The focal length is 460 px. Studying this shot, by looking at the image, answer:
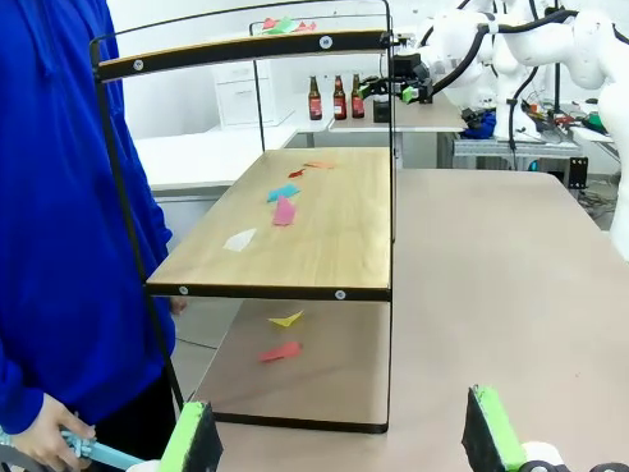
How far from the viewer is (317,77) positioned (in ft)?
8.333

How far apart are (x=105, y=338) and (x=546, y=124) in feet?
7.435

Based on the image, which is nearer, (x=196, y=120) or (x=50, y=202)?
(x=50, y=202)

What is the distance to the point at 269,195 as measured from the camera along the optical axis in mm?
525

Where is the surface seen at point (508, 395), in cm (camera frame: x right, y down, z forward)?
(20.0, 16.1, 42.8)

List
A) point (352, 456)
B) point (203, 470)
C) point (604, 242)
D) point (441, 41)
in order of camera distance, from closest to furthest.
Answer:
point (203, 470)
point (352, 456)
point (604, 242)
point (441, 41)

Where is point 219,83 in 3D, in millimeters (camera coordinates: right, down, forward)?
(-436, -707, 2042)

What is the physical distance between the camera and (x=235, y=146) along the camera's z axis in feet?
4.873

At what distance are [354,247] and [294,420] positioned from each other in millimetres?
174

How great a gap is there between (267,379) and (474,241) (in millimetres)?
430

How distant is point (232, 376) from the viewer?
49.3 cm

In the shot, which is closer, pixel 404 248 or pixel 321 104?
pixel 404 248

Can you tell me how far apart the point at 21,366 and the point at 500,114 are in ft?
6.380

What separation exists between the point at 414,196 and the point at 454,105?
1609mm

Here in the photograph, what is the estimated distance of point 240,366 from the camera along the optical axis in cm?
50.7

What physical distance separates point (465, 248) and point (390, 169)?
224 millimetres

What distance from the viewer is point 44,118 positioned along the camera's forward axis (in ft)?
1.557

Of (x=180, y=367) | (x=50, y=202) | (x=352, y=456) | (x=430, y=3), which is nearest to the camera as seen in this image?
(x=352, y=456)

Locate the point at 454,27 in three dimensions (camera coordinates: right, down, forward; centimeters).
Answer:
(31.2, -47.1, 94.0)

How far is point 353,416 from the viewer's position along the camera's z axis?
1.400 ft

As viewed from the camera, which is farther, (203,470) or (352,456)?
(352,456)

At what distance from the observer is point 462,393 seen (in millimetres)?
441

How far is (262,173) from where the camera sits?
601mm
